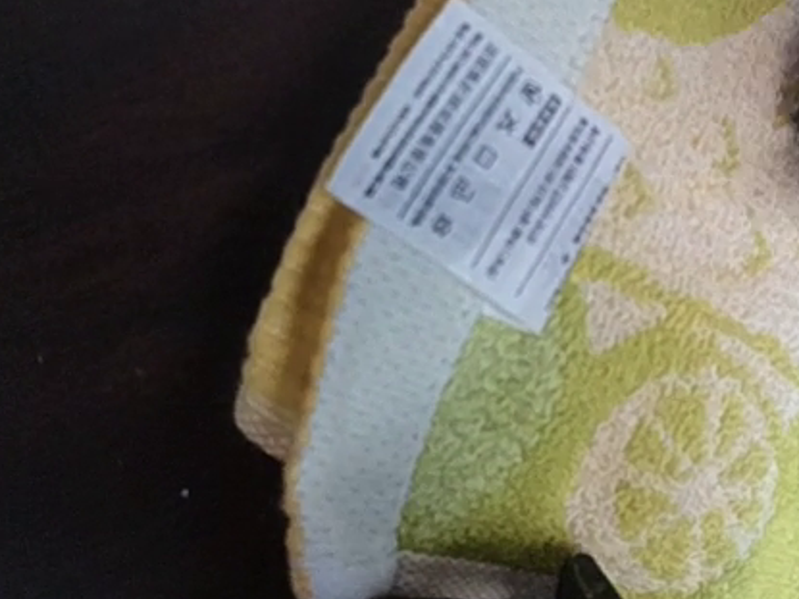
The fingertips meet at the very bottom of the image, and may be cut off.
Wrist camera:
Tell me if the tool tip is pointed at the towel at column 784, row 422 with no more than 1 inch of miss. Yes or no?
no
